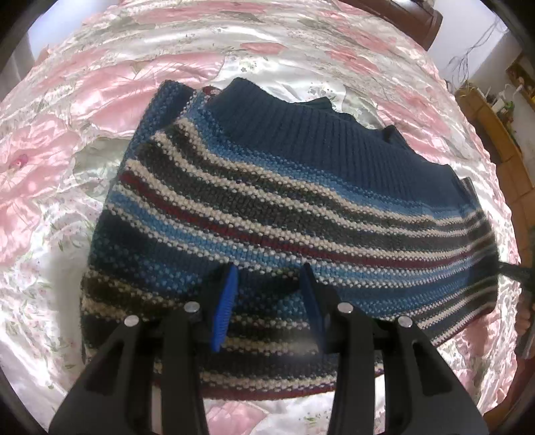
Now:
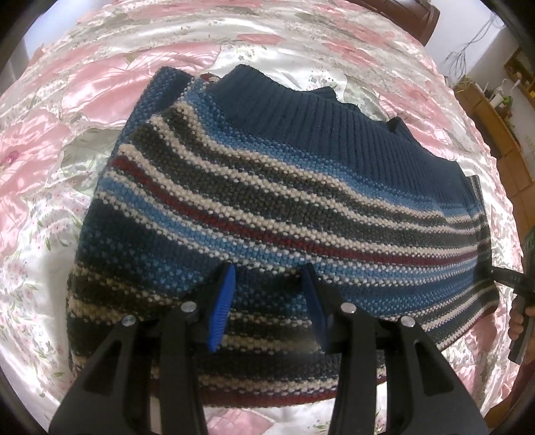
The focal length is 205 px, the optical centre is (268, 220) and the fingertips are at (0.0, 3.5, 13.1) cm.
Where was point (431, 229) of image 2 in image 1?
[420, 234]
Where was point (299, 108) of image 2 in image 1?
[293, 121]
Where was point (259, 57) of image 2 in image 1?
[261, 68]
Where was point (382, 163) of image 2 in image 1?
[373, 171]
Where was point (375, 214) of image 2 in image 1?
[364, 221]
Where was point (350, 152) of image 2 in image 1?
[342, 162]
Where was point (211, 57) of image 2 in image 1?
[215, 69]
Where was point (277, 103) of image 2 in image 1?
[273, 116]
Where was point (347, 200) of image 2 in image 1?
[337, 208]
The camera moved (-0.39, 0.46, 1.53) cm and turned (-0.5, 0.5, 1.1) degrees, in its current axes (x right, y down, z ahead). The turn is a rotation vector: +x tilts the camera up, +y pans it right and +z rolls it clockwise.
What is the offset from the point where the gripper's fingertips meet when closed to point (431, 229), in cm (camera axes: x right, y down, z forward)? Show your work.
Same point in image 1: (420, 234)
Lens distortion: too large to triangulate
Estimated depth ≈ 15.2 cm
Right of the camera ≈ 15.9 cm
Down from the camera ≈ 1.0 cm
Offset = (right, down, depth) − fingertips = (15.9, 1.0, 15.2) − (0.0, 3.5, 13.1) = (15.9, -2.5, 2.1) cm
Between the fingers? no
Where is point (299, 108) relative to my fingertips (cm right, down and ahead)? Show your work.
Same point in image 1: (293, 121)
Lens distortion: too large to triangulate
Estimated depth ≈ 16.2 cm
Right of the camera ≈ 2.7 cm
Down from the camera ≈ -9.9 cm
Offset = (right, down, depth) − fingertips = (2.7, -9.9, 16.2) − (0.0, 3.5, 13.1) = (2.7, -13.4, 3.1) cm
Between the fingers? no
